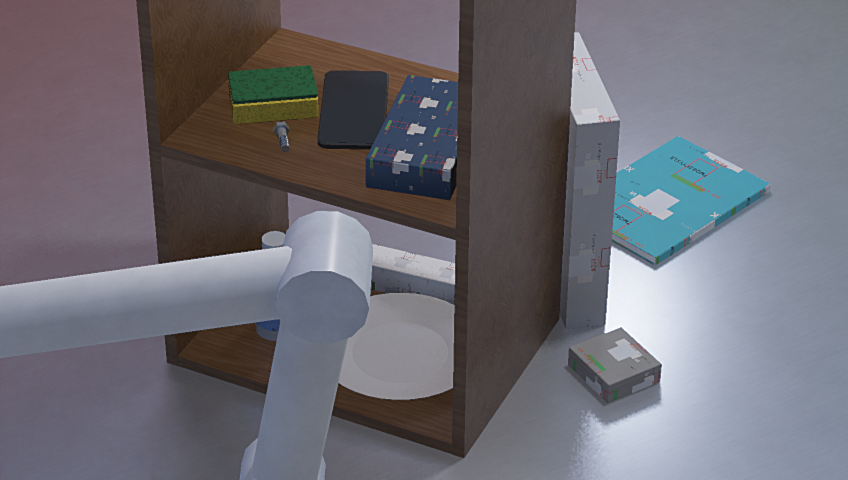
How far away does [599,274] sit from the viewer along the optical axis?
2611 millimetres

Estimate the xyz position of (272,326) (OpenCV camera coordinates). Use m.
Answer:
(-0.181, 0.103, 2.594)

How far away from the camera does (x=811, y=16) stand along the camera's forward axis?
3258mm

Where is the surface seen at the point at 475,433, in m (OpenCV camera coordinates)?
(0.059, 0.220, 2.478)

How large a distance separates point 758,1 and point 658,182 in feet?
1.76

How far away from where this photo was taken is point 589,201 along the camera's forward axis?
2543 mm

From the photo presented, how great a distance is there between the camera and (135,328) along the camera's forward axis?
199.5 cm

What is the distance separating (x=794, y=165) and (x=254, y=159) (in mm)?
885

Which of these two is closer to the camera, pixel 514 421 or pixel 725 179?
pixel 514 421

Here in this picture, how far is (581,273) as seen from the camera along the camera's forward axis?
102.54 inches

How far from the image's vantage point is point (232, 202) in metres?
2.61

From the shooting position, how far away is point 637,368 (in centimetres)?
254.9

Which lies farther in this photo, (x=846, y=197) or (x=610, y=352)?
(x=846, y=197)

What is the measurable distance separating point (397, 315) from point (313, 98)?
0.33 metres

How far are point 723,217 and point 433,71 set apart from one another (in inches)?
20.12

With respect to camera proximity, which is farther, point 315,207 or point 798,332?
point 315,207

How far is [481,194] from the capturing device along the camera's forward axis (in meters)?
2.28
